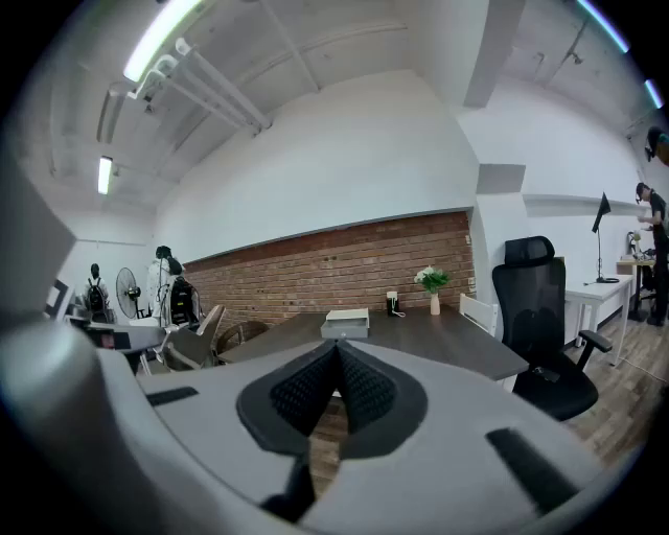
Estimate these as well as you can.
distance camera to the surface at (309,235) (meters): 1.331
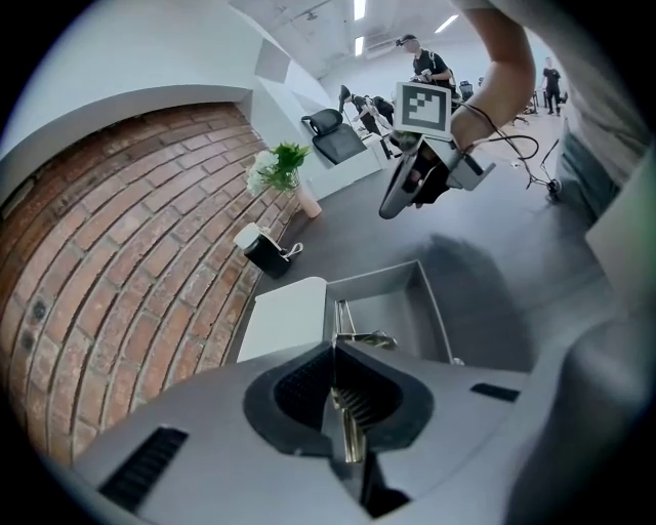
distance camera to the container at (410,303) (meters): 0.194
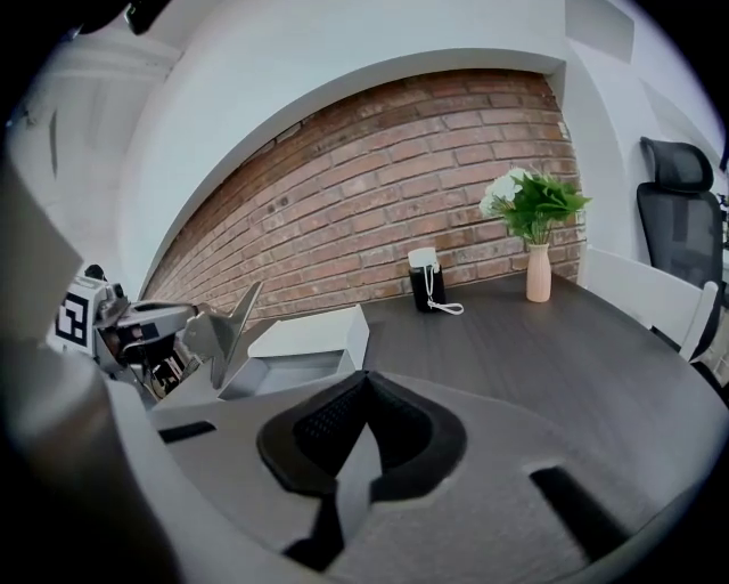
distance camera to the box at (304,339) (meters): 0.325
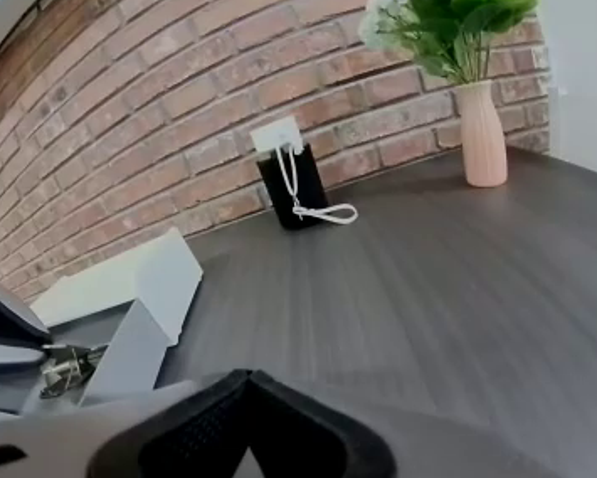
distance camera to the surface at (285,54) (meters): 0.396
